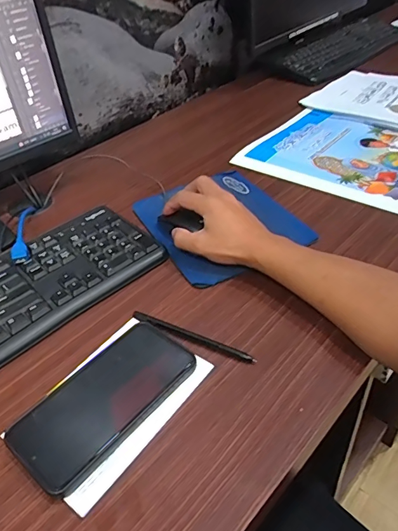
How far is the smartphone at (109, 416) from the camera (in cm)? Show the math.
Edge pixels: (28, 473), (167, 335)
True span parallel to the image plane ≈ 17.3 cm
Span in the image = √((167 − 28)² + (473 − 335)²) = 196 px
Focal length ≈ 440 px
Depth = focal length × true span / span in the image = 440 × 17.3 / 196 = 38.8 cm
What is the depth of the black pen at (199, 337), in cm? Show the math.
Edge pixels: (132, 314), (256, 361)
True span parallel to the image plane ≈ 13.2 cm
Span in the image = √((256 − 132)² + (361 − 314)²) = 133 px
Depth = focal length × true span / span in the image = 440 × 13.2 / 133 = 43.7 cm
